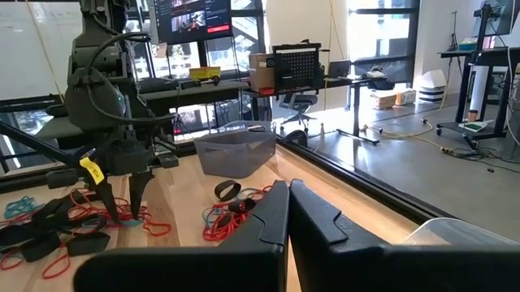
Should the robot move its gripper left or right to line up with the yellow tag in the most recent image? left
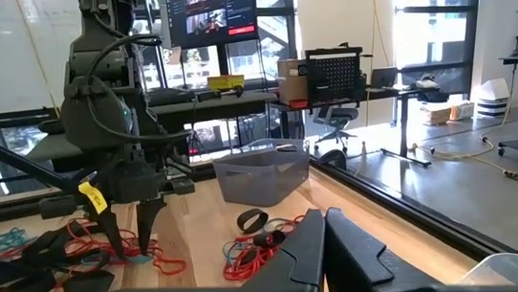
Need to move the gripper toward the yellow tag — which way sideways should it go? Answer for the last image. left
